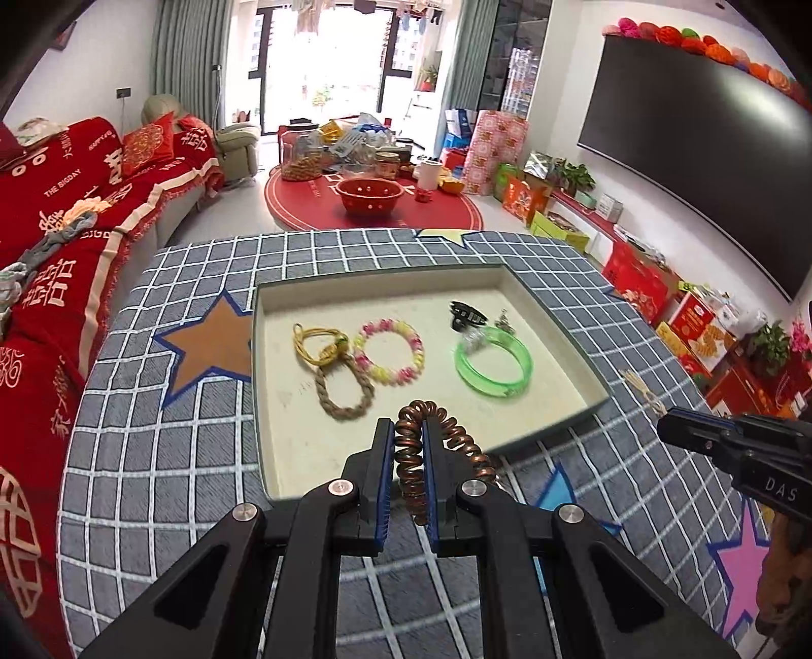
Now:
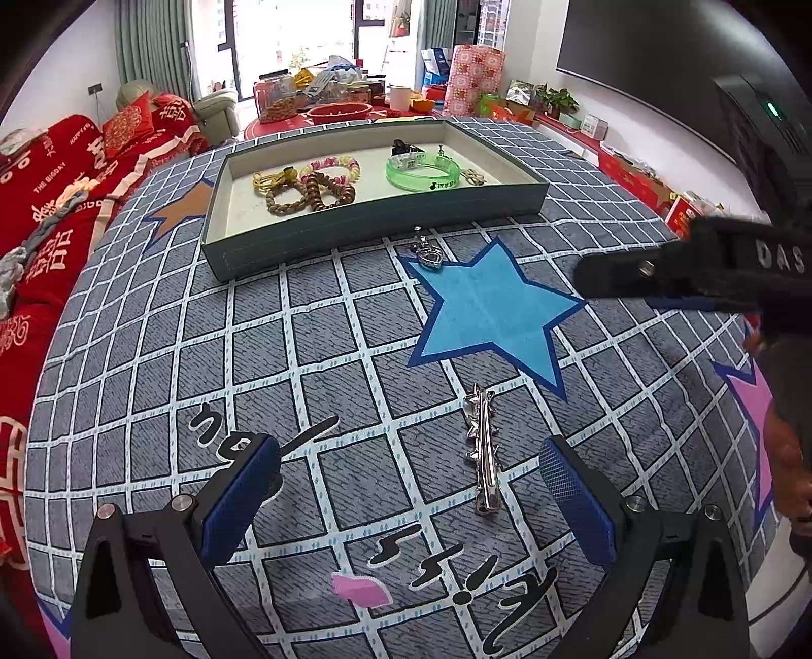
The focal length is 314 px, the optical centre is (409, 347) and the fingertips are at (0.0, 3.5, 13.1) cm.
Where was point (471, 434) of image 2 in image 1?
out of view
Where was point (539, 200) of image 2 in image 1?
[599, 408]
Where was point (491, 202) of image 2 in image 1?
[563, 421]
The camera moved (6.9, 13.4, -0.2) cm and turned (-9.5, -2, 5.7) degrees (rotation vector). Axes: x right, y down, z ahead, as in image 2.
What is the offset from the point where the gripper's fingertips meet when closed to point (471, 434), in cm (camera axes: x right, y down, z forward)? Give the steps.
Same point in image 1: out of view, so can't triangulate
Depth ≈ 13.9 cm
Right of the camera ≈ 2.8 cm
Down from the camera ≈ 4.1 cm
From the fingertips = (right, down, depth) - fingertips = (2.8, 4.1, 13.9) - (0.0, 3.5, 13.1) = (2.8, 0.6, 0.8) cm
Between the fingers? maybe
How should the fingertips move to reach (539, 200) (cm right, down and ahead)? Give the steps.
Same point in image 1: (599, 408)
Lens distortion: too large to triangulate
Depth ≈ 25.1 cm
Right of the camera ≈ 12.0 cm
Down from the camera ≈ -13.6 cm
From the fingertips = (right, down, depth) - fingertips = (12.0, -13.6, 25.1) - (0.0, 3.5, 13.1) = (12.0, -17.1, 12.0) cm
Between the fingers? no
